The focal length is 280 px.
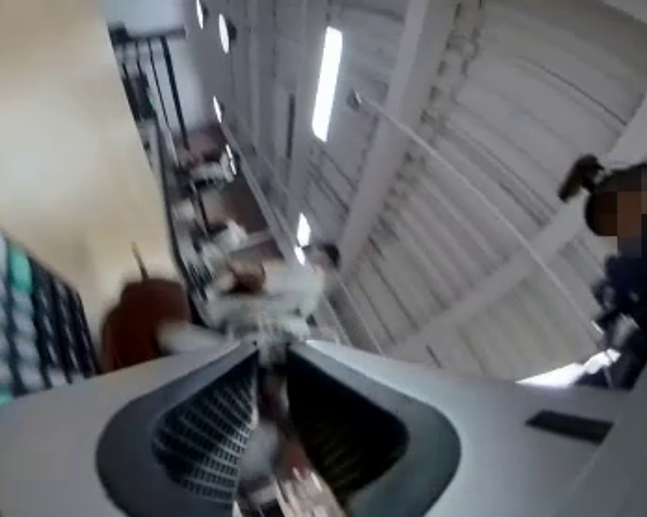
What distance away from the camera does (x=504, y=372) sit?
8.062ft

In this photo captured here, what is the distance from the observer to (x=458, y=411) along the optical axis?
66 millimetres

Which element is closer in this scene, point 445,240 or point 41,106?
point 41,106

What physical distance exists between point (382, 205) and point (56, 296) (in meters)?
3.27

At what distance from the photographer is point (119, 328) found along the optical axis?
190 millimetres

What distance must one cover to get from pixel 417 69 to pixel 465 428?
2.48m

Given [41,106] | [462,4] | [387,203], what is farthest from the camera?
[387,203]

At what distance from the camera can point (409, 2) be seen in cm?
153.4

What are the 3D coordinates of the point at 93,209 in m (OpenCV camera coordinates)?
(-0.262, -0.047, 0.252)

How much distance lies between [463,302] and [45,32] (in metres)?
2.92

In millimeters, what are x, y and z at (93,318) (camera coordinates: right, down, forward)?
(-203, 65, 205)

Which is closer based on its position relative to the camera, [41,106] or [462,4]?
[41,106]

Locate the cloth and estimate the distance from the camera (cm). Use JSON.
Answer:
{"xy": [142, 317], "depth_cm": 20.6}

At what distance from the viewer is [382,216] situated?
135.04 inches

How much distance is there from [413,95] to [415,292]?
214.9 centimetres

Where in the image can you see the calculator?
(15,320)

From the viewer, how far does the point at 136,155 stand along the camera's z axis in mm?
569

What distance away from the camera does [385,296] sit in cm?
386.7

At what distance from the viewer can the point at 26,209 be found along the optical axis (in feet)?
0.41
